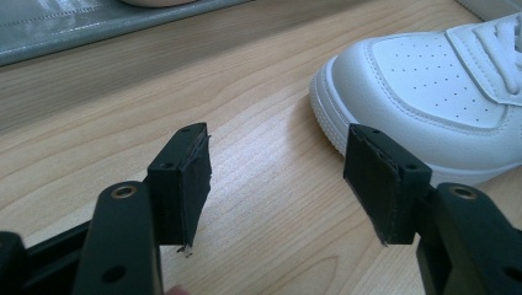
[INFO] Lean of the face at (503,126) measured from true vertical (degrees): 57
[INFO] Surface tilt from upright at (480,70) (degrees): 74
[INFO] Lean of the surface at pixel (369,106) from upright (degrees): 23
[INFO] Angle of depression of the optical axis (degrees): 58
